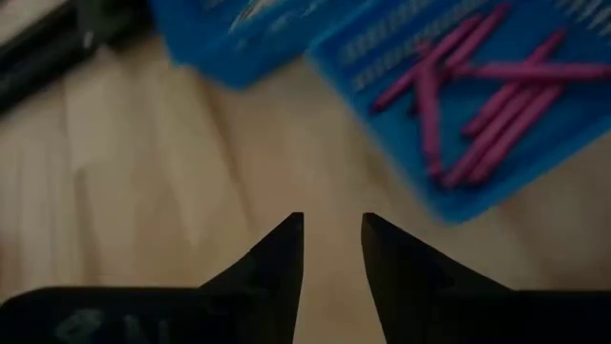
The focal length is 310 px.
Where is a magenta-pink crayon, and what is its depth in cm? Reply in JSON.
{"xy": [495, 156], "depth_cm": 16.0}
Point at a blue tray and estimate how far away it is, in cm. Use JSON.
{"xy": [364, 56], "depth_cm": 17.8}
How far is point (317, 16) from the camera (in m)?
0.202
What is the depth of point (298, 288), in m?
0.088
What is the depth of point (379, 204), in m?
0.180
